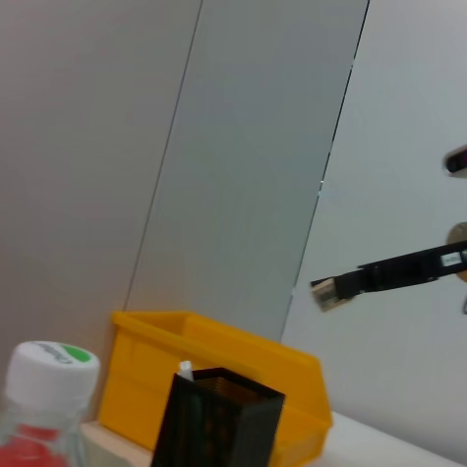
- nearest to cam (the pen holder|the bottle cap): the bottle cap
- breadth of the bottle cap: 3.1 centimetres
